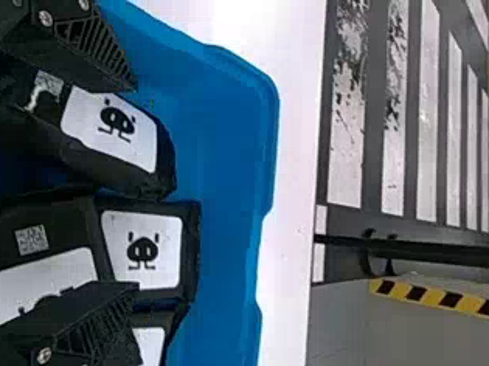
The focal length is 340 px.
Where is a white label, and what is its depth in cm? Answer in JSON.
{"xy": [115, 129], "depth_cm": 22.4}
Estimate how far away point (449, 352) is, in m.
1.887
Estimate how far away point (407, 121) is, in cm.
289.3
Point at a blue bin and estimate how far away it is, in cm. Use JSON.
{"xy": [204, 90], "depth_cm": 29.8}
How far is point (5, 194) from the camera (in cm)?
21.1
